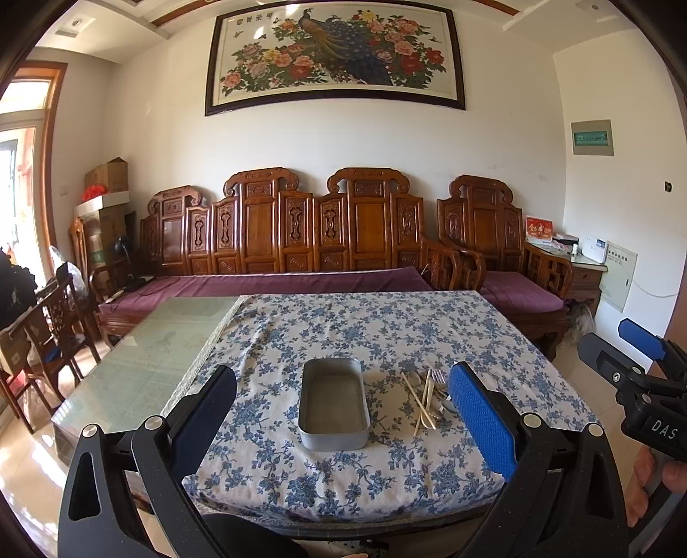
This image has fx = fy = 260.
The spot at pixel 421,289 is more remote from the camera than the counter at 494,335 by 0.61m.
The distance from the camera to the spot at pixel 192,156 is 1.51m.
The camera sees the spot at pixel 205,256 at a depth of 1.66m.
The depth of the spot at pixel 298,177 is 1.61m.
